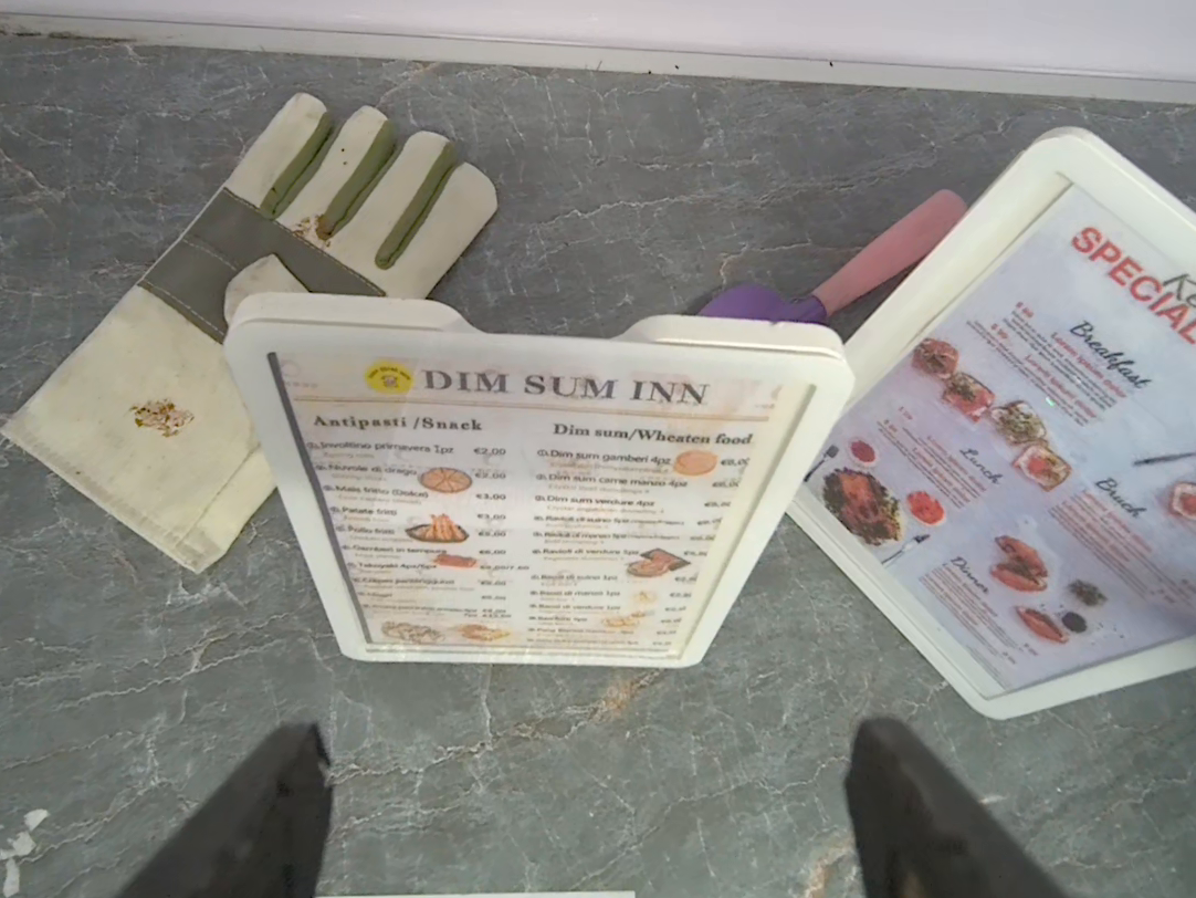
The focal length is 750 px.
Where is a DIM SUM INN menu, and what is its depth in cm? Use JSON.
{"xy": [523, 486], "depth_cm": 24.2}
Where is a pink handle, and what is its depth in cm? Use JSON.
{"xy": [906, 232], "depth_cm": 44.1}
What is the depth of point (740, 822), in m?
0.341
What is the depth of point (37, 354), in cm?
39.7
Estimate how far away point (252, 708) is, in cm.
34.1
